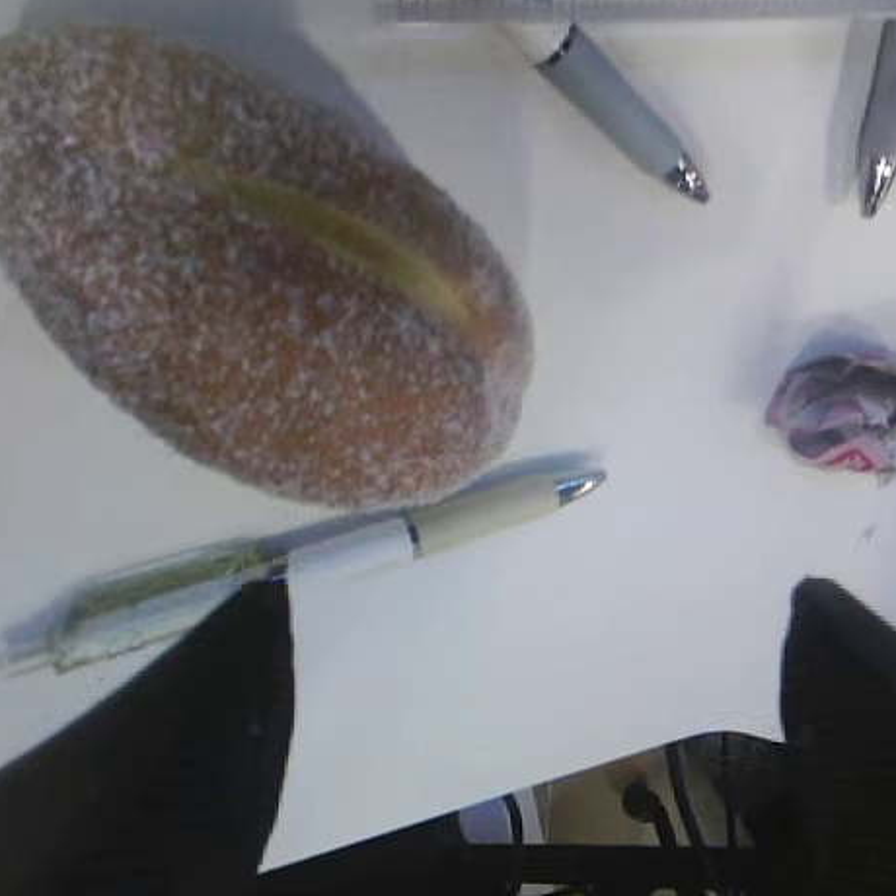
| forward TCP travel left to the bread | 4 cm |
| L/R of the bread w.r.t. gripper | Left |
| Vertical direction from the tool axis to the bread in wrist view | Up |
